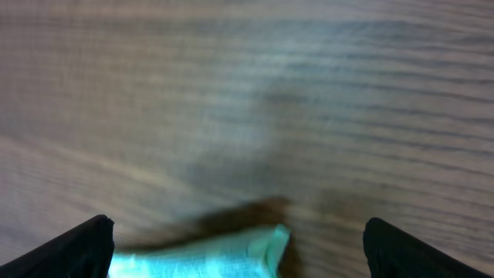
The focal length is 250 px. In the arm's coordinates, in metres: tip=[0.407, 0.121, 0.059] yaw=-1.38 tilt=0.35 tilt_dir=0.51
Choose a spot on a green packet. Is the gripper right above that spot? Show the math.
Green packet: pixel (241, 255)
Spot straight below the gripper: (256, 182)
Error right in the picture ≈ -0.009 m
Error up in the picture ≈ -0.044 m
Picture right, in the arm's axes = (cos(yaw), sin(yaw)) = (cos(-1.38), sin(-1.38)) = (0.190, -0.982)
Picture up, in the arm's axes = (-sin(yaw), cos(yaw)) = (0.982, 0.190)
Move = error right * picture right + error up * picture up = -0.009 * (0.190, -0.982) + (-0.044) * (0.982, 0.190) = (-0.045, 0.000) m
Goal = tip + move = (0.407, 0.121) + (-0.045, 0.000) = (0.362, 0.121) m
Distance to move = sqrt((-0.045)^2 + 0.000^2) = 0.045 m
Lined up (within 0.02 m)? 0.045 >= 0.02, so no
